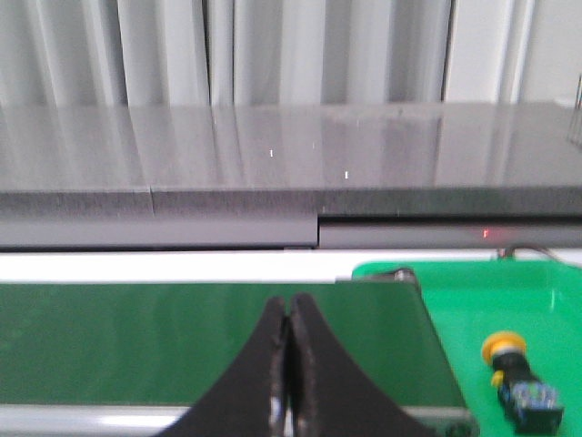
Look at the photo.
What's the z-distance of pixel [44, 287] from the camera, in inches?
17
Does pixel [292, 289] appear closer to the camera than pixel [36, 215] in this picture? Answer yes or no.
yes
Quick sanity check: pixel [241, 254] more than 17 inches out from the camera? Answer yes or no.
yes
